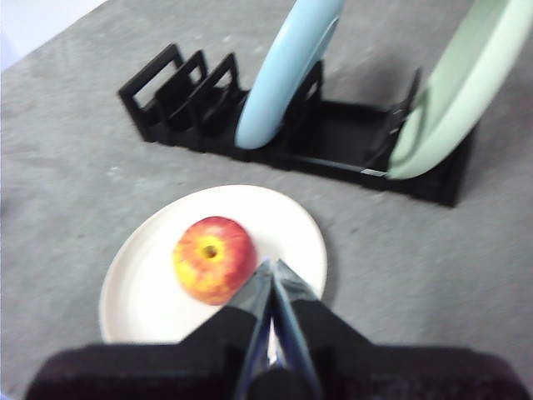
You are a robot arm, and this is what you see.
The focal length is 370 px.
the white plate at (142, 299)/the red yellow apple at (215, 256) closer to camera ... red yellow apple
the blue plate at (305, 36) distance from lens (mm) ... 300
